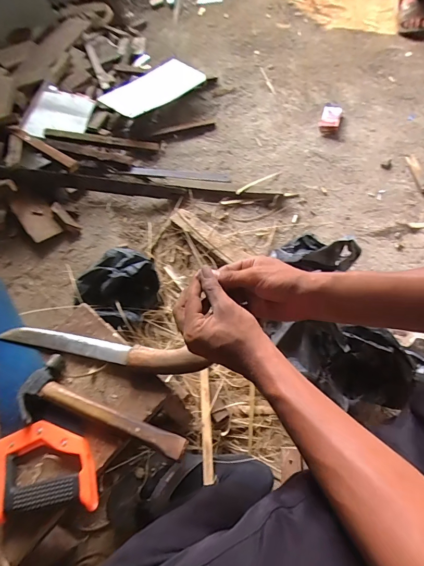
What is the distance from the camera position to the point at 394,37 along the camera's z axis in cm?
136.6

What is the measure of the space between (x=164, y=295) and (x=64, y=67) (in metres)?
0.970

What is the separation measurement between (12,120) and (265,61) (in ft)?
3.126

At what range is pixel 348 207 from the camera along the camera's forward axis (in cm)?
95.2

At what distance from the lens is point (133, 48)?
4.702 ft

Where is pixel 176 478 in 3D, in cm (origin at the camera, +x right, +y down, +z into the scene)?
(-6.1, 33.5, 58.1)

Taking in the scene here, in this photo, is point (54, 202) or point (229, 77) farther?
point (229, 77)

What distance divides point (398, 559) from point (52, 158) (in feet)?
3.569

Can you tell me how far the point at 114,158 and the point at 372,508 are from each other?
1.053 m

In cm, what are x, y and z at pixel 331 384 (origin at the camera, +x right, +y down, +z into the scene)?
(21.8, 18.5, 61.7)

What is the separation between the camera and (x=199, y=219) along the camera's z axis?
0.956m

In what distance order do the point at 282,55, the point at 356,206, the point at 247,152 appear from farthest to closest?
the point at 282,55 > the point at 247,152 > the point at 356,206

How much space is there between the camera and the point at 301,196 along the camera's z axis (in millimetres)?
969

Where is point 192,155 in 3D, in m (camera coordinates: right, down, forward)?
(-0.062, -0.419, 1.110)

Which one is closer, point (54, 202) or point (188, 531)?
point (188, 531)

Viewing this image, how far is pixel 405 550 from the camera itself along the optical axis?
207 mm

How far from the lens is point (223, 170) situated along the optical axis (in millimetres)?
1056

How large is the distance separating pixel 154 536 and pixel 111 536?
14.32 inches

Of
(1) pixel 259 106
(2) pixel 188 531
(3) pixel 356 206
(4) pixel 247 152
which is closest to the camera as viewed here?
(2) pixel 188 531

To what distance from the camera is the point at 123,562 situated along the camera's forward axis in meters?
0.286

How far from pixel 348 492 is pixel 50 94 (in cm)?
133.0

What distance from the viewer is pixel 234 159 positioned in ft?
3.517

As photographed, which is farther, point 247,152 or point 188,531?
point 247,152
